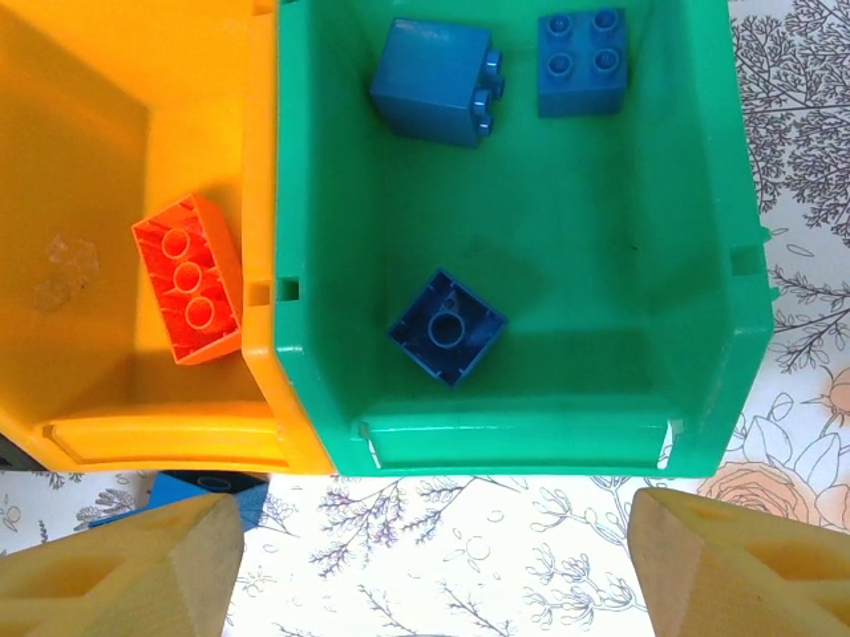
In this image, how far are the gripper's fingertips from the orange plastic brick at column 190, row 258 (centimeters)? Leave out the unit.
16.6
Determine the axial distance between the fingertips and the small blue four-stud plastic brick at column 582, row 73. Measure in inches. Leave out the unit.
5.4
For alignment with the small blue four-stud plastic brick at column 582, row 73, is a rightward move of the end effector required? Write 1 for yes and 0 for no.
1
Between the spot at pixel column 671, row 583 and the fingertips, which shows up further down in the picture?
the spot at pixel column 671, row 583
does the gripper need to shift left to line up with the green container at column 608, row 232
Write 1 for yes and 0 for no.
0
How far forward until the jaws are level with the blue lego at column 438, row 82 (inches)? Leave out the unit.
5.3
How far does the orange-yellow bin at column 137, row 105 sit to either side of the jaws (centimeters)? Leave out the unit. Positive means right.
-13.7
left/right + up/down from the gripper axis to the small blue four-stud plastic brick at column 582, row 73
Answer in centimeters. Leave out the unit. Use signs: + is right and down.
(5.6, -7.3)
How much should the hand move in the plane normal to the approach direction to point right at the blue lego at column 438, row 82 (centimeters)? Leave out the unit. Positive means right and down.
(0.3, -7.0)
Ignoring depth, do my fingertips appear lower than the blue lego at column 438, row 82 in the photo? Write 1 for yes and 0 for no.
1
